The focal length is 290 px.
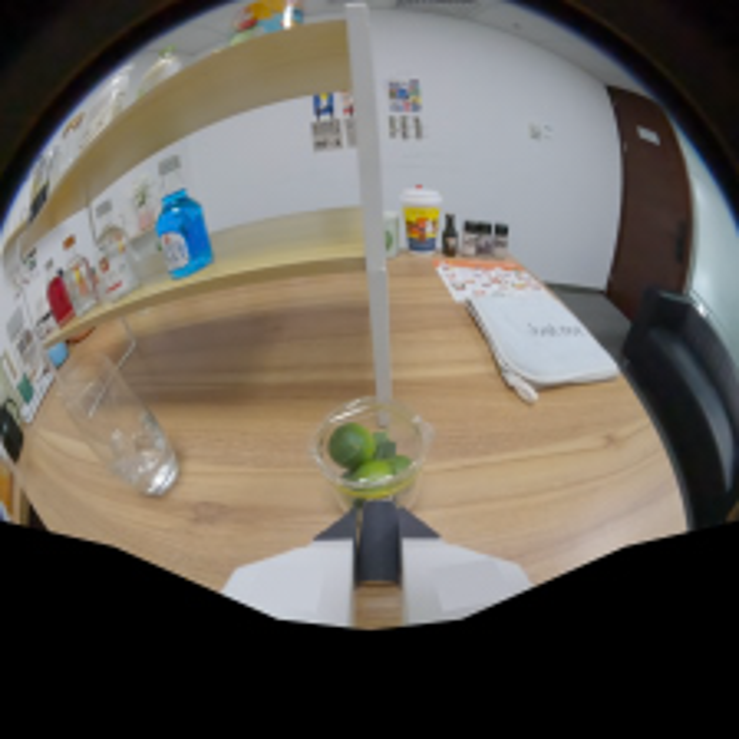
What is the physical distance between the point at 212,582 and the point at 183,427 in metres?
0.181

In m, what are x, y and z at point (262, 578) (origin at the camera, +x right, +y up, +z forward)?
(-0.031, -0.061, 0.063)

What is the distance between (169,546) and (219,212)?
2172mm

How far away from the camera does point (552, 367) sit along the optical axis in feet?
0.911

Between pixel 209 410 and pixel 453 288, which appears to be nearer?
pixel 209 410

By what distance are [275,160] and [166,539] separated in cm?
203.9

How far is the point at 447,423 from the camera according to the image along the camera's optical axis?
0.261 metres

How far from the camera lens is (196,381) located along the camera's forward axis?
0.331m

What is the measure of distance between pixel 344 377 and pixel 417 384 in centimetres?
7.9

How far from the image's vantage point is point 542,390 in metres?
0.279

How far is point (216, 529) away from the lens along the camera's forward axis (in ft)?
0.615

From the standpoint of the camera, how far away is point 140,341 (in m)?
0.433

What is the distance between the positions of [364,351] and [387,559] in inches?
10.71

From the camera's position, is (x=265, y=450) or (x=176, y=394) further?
(x=176, y=394)

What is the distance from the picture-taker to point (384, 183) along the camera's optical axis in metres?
1.590

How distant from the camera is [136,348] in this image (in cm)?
41.6

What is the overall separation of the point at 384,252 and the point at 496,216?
6.861 feet

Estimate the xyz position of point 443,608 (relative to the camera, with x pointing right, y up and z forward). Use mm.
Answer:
(18, -58, 51)

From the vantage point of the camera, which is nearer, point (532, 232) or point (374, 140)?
point (374, 140)

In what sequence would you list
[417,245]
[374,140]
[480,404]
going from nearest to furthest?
[374,140]
[480,404]
[417,245]

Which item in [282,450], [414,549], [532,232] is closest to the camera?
[414,549]

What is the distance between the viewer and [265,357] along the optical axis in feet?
1.163

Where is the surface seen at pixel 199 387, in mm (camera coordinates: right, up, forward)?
(-216, -20, 321)
